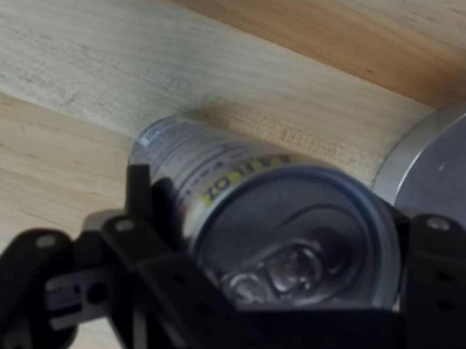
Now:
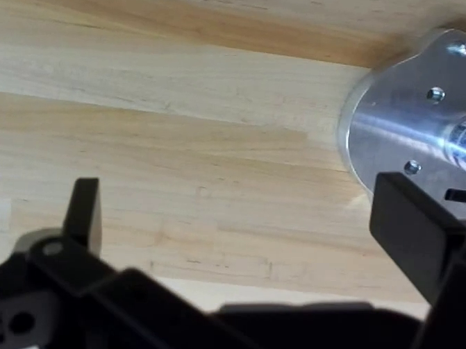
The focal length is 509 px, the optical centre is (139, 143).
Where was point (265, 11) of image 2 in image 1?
out of view
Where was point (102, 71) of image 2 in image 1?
out of view
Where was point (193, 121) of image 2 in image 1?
[114, 139]
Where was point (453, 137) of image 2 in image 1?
out of view
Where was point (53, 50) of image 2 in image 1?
out of view
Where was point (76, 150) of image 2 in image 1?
out of view
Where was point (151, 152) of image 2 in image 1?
[23, 184]
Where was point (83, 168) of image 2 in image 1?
out of view
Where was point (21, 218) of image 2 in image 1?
out of view
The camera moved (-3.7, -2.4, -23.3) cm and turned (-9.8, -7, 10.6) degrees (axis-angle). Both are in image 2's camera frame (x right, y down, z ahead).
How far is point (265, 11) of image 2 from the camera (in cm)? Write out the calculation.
Same point in image 1: out of view, so can't triangulate
Depth ≈ 45.5 cm
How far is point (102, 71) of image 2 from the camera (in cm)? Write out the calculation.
Same point in image 1: out of view, so can't triangulate
Depth ≈ 46.3 cm
